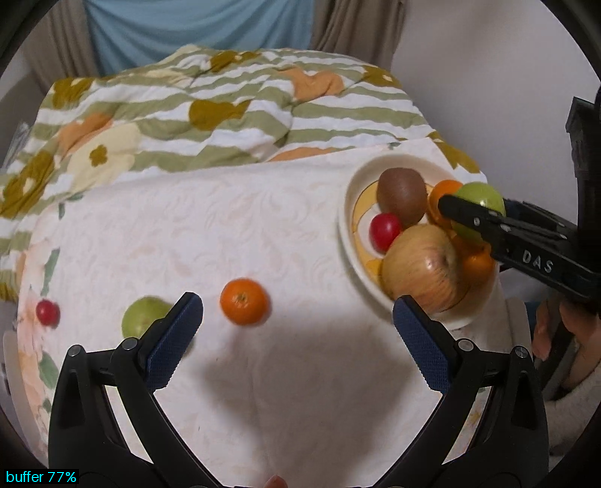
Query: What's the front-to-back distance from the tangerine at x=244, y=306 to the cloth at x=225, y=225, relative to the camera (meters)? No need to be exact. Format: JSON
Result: {"answer_m": 0.06}
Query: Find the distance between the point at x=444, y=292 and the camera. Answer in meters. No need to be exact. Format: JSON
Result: {"answer_m": 0.13}
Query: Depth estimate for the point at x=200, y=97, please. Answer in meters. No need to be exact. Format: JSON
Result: {"answer_m": 0.63}
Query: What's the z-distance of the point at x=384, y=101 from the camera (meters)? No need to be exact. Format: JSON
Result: {"answer_m": 0.67}
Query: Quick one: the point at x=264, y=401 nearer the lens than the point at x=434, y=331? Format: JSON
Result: {"answer": false}
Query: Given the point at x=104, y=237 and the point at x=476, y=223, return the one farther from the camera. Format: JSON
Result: {"answer": "point at x=104, y=237"}
